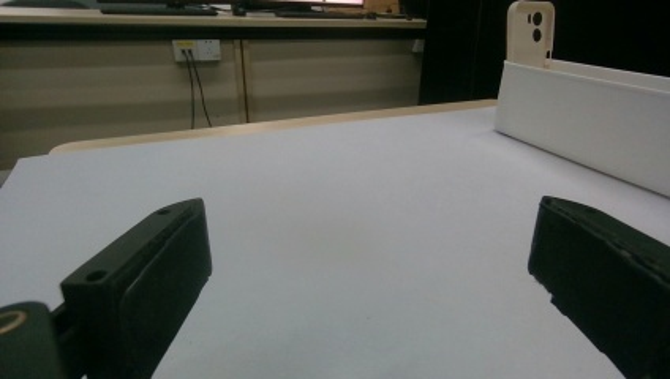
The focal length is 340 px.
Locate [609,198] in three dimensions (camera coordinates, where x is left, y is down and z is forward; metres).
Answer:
(-0.268, 0.008, 0.334)

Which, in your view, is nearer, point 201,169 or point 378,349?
point 378,349

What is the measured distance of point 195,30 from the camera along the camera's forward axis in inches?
43.02

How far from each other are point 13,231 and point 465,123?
51.3 cm

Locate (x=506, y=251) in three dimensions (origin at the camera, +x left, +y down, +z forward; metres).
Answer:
(-0.128, 0.046, 0.256)

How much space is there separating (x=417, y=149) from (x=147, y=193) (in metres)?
0.294

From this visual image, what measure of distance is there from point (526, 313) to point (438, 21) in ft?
4.616

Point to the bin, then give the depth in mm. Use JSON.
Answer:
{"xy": [590, 130], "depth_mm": 373}

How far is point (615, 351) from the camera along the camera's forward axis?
71 millimetres

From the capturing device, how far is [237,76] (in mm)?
1447

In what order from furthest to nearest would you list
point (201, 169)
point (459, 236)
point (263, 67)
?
point (263, 67) > point (201, 169) > point (459, 236)

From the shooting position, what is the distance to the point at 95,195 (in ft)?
0.978

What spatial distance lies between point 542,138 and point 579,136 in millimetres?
42

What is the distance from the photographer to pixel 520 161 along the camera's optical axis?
397 millimetres

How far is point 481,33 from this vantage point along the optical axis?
1.309m

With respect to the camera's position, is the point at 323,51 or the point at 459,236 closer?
the point at 459,236

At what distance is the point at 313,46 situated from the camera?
60.82 inches

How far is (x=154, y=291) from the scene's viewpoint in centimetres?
6.6
